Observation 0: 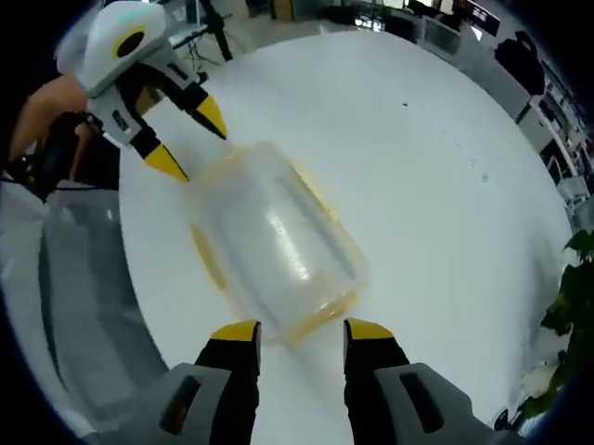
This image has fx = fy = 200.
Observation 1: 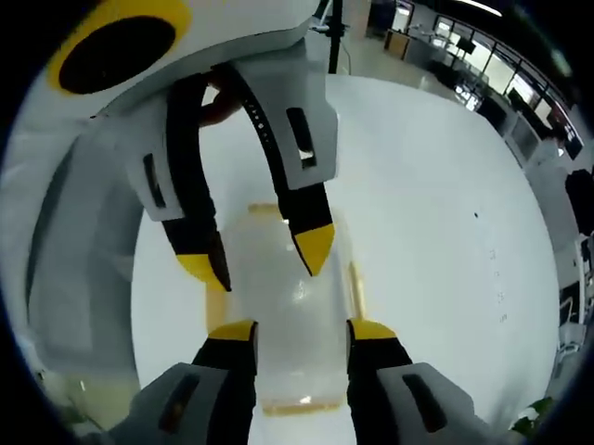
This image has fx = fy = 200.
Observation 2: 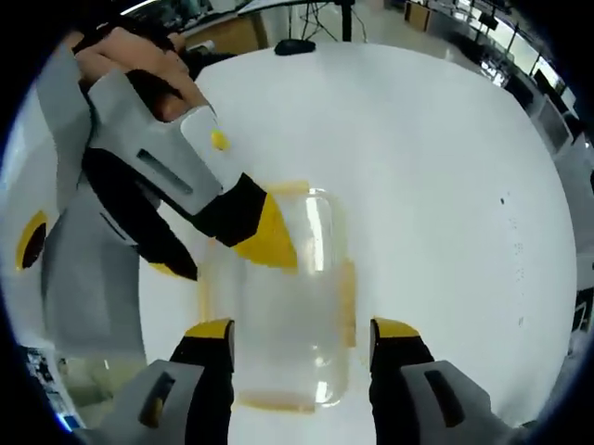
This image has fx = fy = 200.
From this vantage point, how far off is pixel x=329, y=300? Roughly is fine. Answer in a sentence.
Seen from the camera, pixel x=329, y=300 lies at a depth of 7 inches.

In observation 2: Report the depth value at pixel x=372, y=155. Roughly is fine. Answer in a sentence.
The camera's distance to pixel x=372, y=155 comes out to 9 inches.

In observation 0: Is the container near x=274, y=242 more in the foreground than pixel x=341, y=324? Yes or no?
No.

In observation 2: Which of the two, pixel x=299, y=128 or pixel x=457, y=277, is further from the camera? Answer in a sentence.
In terms of distance to the camera, between pixel x=299, y=128 and pixel x=457, y=277 the larger belongs to pixel x=299, y=128.

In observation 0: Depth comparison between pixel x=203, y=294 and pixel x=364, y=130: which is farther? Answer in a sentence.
In terms of distance to the camera, between pixel x=203, y=294 and pixel x=364, y=130 the larger belongs to pixel x=364, y=130.

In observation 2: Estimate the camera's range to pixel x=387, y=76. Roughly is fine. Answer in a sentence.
Judging by eye, pixel x=387, y=76 is 11 inches from the camera.

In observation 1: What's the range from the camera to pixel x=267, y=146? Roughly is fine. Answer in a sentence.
Pixel x=267, y=146 appears at a camera distance of 3 inches.

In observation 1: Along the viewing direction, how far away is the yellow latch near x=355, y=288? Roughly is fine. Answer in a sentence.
The estimated depth of the yellow latch near x=355, y=288 from the camera is 8 inches.

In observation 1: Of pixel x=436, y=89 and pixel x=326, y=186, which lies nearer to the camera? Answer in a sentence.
Looking at pixel x=436, y=89 and pixel x=326, y=186, the camera sits closer to pixel x=326, y=186.

